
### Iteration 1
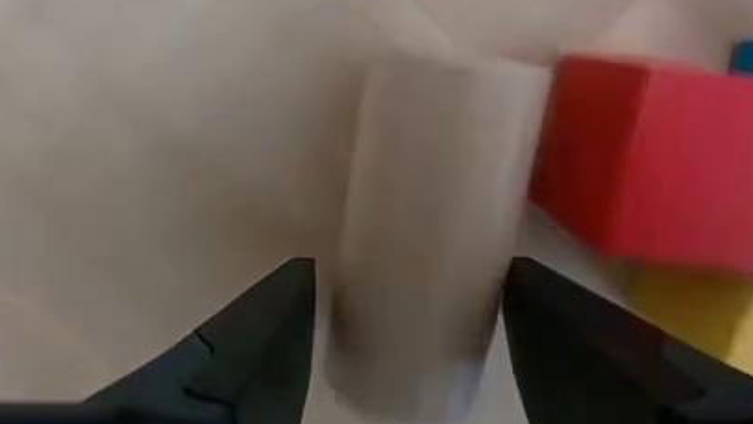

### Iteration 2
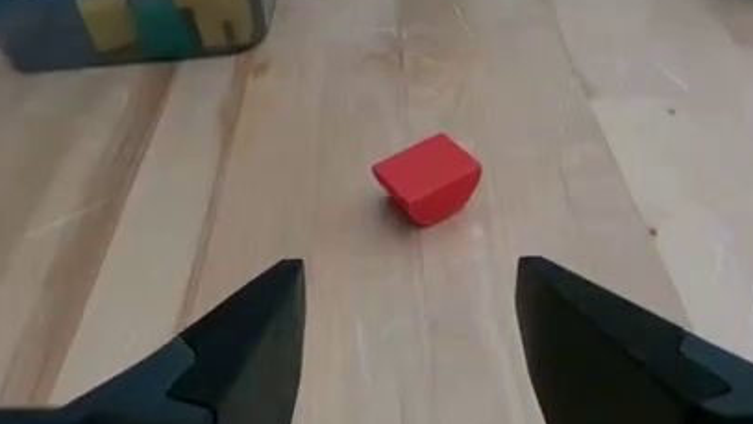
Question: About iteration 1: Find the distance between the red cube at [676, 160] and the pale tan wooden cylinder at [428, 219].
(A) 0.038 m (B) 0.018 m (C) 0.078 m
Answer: A

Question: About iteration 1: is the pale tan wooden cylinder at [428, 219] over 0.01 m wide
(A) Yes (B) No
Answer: A

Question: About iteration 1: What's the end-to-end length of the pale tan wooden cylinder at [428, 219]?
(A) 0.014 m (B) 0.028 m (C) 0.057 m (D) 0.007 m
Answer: C

